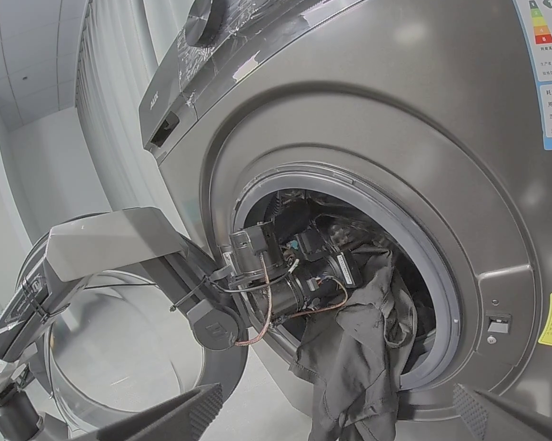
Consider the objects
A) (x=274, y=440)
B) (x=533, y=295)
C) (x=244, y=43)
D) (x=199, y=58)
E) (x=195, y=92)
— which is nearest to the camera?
(x=533, y=295)

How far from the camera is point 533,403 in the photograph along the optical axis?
0.110m

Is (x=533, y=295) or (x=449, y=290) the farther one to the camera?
(x=449, y=290)

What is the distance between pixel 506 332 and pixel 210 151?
365mm

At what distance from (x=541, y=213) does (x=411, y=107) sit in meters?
0.105

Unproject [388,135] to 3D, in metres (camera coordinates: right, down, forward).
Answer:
(0.076, -0.062, 0.160)

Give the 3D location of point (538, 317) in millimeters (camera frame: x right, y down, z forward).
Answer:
(187, 64, 105)

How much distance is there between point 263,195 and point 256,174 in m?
0.025

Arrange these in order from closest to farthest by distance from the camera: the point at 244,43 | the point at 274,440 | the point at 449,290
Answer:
the point at 449,290 → the point at 244,43 → the point at 274,440

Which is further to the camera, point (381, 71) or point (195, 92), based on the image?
point (195, 92)

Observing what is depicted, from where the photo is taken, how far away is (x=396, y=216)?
17.5 cm

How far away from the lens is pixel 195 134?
31.6 centimetres

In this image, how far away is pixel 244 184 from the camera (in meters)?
0.305

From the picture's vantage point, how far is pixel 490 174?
4.50 inches

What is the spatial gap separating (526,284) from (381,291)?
17.6 cm

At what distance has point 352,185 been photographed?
19.3 cm

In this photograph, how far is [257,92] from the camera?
0.217 meters

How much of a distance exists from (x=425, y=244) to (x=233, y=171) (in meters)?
0.233

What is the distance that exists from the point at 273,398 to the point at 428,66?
85.6 centimetres

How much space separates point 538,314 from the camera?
105mm

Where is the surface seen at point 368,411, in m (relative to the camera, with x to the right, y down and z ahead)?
(0.109, 0.242, 0.240)

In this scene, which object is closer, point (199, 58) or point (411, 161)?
point (411, 161)

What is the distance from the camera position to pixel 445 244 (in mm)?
157
